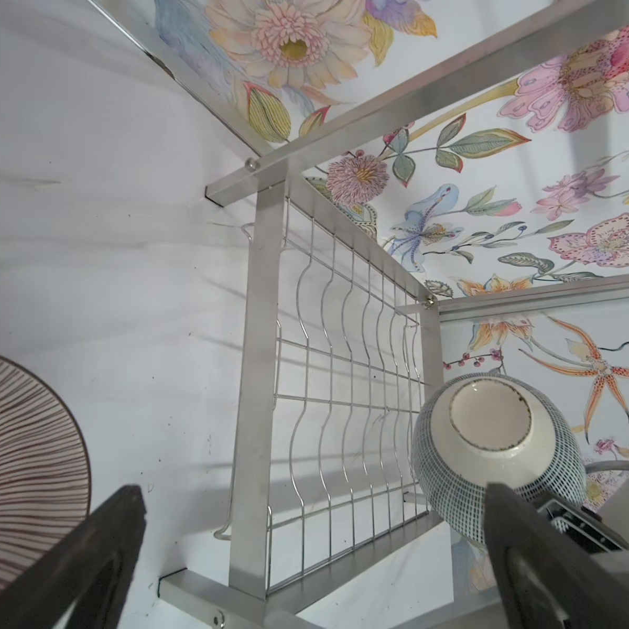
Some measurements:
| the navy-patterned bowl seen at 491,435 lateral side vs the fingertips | right |
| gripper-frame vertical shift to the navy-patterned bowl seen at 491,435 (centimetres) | down: 8 |
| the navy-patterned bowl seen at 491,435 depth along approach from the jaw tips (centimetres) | 10 |
